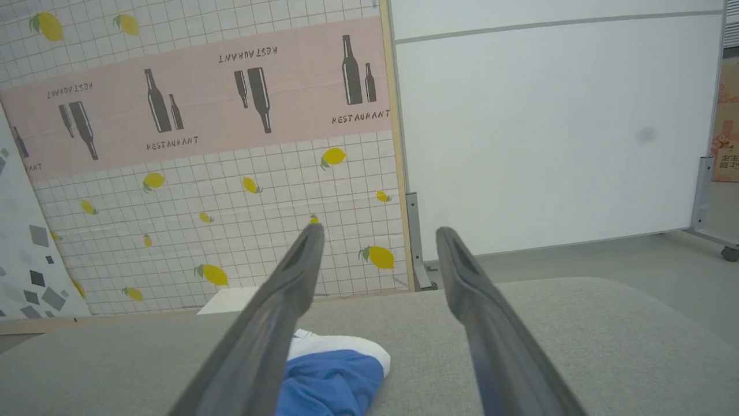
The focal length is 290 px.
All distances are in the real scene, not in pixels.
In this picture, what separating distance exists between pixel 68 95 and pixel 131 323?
33.00 inches

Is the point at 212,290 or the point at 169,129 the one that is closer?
the point at 169,129

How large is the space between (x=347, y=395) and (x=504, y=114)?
100.5cm

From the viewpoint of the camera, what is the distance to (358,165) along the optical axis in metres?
0.875

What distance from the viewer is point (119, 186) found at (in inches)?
36.16

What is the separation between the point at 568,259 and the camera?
1.120 m

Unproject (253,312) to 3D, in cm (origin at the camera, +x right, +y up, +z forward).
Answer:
(-3.0, -2.7, 7.3)

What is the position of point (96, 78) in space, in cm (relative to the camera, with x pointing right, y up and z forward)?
(-82.6, 39.0, 82.5)

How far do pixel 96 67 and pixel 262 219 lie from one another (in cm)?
67.0

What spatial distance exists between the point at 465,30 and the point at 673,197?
1.003m

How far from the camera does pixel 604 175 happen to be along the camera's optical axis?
3.351 ft

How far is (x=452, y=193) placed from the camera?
1.058m

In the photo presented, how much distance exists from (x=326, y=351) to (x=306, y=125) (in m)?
0.704

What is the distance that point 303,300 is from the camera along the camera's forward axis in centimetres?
8.7

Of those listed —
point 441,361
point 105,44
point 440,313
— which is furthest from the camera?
point 105,44

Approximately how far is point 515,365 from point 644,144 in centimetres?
135.5

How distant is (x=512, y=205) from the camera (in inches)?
41.86

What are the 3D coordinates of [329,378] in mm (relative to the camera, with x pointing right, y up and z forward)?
(-34, -149, 246)

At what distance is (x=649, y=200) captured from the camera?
40.96 inches

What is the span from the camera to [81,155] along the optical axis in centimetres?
89.0

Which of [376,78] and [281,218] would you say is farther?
[281,218]

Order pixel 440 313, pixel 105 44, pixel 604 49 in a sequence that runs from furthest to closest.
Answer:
pixel 604 49 > pixel 105 44 > pixel 440 313

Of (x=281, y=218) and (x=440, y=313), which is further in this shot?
(x=281, y=218)
